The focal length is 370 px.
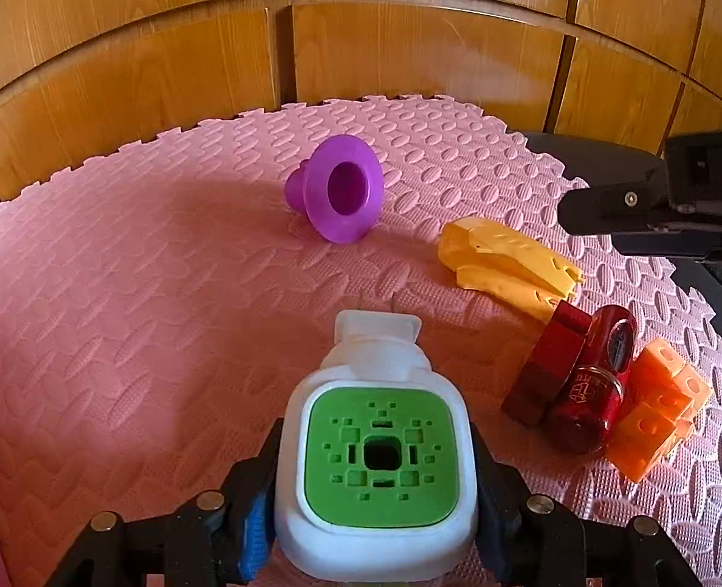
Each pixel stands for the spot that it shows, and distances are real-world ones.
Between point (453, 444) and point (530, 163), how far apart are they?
0.943 ft

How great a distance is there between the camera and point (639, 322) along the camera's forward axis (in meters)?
0.164

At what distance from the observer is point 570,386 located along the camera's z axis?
11.3 cm

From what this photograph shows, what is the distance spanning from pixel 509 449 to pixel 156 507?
12.9 centimetres

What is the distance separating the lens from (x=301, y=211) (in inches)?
7.81

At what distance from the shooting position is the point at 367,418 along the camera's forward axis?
8.5cm

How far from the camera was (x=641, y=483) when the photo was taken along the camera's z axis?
0.103 metres

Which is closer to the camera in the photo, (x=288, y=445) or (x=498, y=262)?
(x=288, y=445)

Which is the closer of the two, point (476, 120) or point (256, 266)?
point (256, 266)

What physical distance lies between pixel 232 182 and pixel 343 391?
207mm

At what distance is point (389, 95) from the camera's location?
1.314ft

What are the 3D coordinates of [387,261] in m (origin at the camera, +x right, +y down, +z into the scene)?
(0.013, -0.016, 0.189)

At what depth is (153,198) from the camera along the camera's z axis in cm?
23.7

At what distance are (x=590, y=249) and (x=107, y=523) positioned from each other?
0.267 m

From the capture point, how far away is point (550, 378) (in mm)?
112

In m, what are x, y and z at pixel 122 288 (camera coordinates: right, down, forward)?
(-0.130, -0.006, 0.174)

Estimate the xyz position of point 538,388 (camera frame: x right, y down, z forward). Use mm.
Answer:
(62, 32, 117)

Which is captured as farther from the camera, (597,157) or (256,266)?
(597,157)

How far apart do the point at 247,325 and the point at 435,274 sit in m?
0.093

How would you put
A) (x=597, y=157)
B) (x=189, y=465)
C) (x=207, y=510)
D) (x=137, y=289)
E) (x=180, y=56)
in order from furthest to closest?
1. (x=597, y=157)
2. (x=180, y=56)
3. (x=137, y=289)
4. (x=189, y=465)
5. (x=207, y=510)

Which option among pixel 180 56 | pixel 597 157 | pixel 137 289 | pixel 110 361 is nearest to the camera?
pixel 110 361

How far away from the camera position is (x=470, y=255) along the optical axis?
16.8cm

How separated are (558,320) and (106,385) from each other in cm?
18.7
